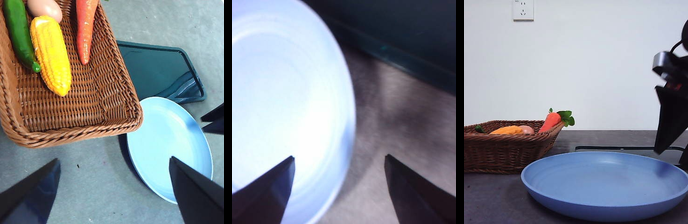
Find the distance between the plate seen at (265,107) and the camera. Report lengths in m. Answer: 0.191 m
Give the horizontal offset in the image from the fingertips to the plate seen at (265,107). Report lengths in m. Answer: 0.067 m to the left
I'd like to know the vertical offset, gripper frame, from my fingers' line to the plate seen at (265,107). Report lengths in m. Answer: 0.006 m up
